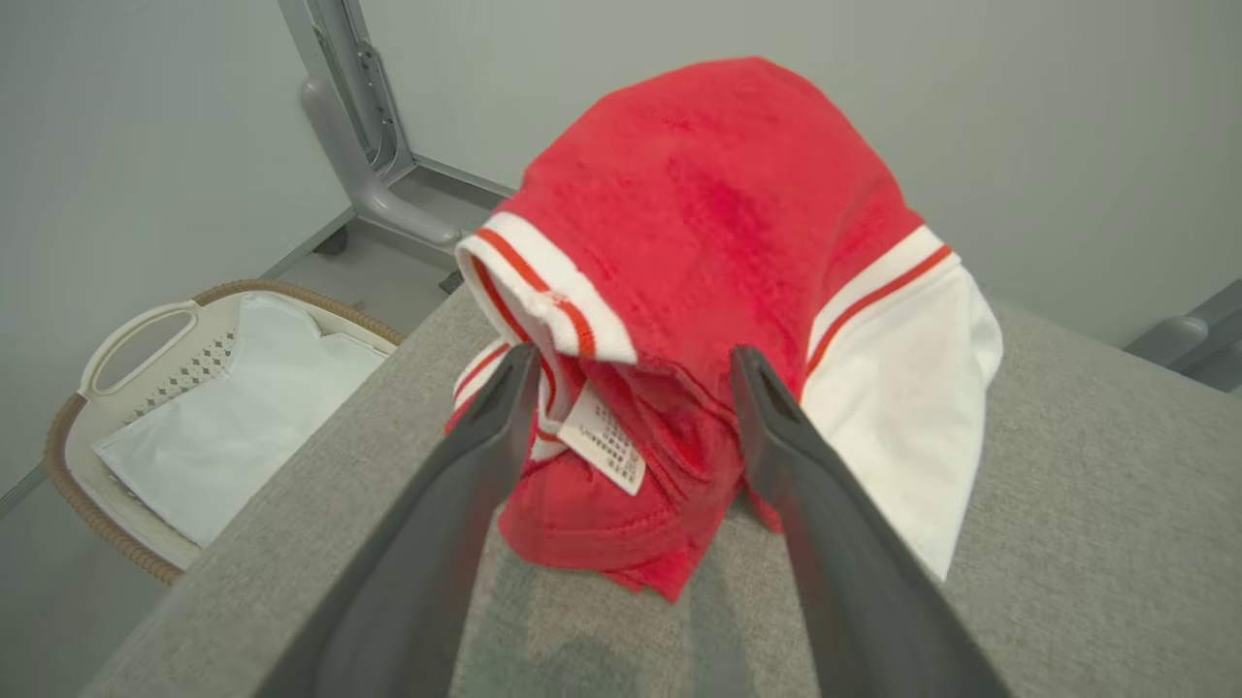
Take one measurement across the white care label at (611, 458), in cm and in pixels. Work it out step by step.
Actual size ≈ 2.8 cm
Edge pixels: (573, 408), (637, 491)
Apparent size = √((637 − 573)² + (491 − 408)²) = 105 px
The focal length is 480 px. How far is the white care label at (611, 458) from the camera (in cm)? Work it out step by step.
Distance = focal length × actual size / apparent size = 480 × 2.8 / 105 = 12.8 cm
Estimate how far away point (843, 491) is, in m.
0.070
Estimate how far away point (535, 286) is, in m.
0.106
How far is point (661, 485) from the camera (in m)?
0.127
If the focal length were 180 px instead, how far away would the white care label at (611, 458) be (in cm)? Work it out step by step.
Distance = focal length × actual size / apparent size = 180 × 2.8 / 105 = 4.8 cm
